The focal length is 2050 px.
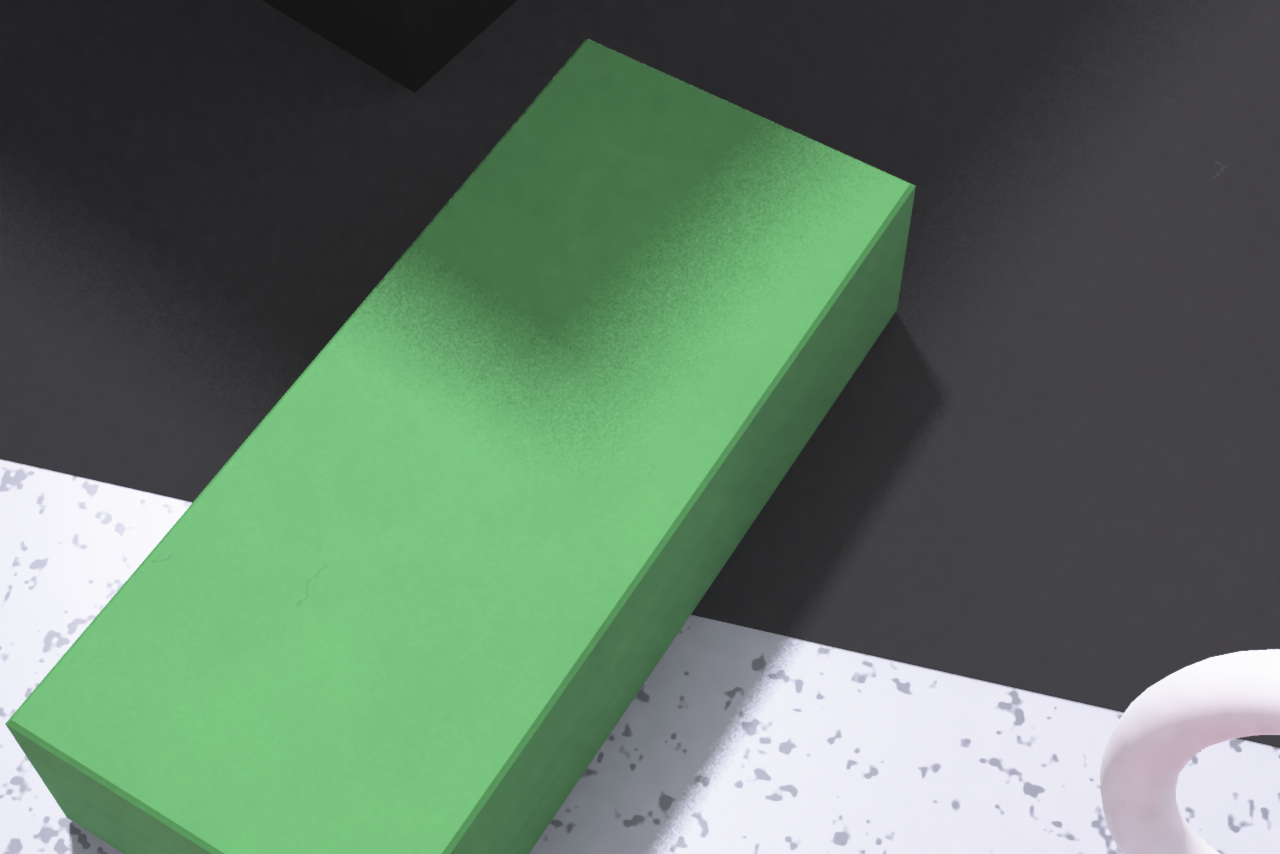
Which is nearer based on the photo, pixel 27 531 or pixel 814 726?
pixel 814 726

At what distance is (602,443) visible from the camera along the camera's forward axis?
0.319 metres

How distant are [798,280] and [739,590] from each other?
0.054 meters

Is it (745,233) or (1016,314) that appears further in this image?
(1016,314)

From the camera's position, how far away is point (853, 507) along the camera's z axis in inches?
13.97

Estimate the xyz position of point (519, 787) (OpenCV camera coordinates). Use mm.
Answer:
(-18, 53, 299)

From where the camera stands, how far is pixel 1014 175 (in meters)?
0.394

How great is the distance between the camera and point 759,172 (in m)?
0.348

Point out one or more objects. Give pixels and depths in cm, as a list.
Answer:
- box (484, 491): 31.4 cm

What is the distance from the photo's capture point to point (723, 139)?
0.352 metres

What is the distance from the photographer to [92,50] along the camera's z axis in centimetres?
41.6

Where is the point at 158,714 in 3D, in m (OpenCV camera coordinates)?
(-0.069, 0.041, 0.295)

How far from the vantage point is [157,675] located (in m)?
0.298

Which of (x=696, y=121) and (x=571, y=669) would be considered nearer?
(x=571, y=669)

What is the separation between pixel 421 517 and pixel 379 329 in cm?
3.6

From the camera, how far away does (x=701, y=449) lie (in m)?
0.318

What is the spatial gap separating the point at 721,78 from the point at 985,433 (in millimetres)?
96

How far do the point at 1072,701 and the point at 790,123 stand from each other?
13.1 cm
